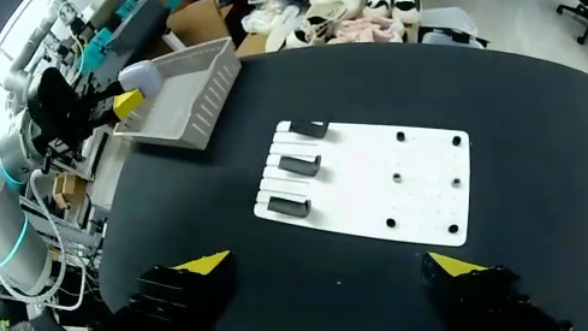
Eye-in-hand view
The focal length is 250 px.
| width across the board (millimeters) | 159 |
| the board distance from lens (millimeters) | 342 |
